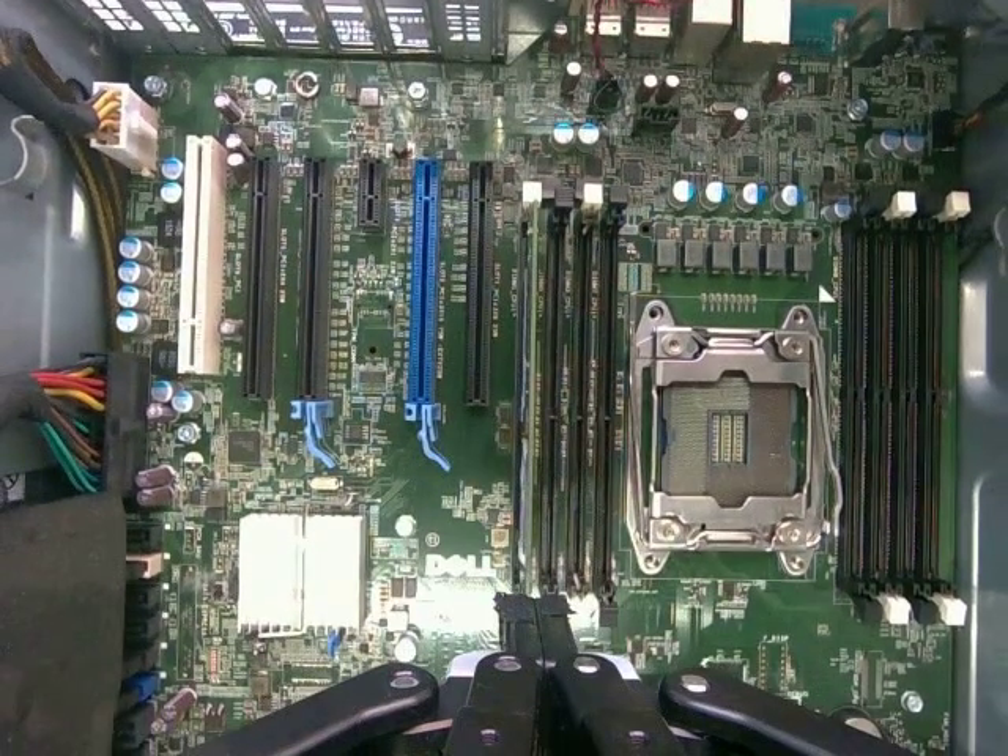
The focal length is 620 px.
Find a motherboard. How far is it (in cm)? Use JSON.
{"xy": [586, 323], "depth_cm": 23.4}
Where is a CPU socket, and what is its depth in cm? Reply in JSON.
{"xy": [730, 448], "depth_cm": 23.3}
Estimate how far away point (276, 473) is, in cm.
23.3
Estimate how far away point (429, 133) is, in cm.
23.6
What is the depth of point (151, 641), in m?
0.23
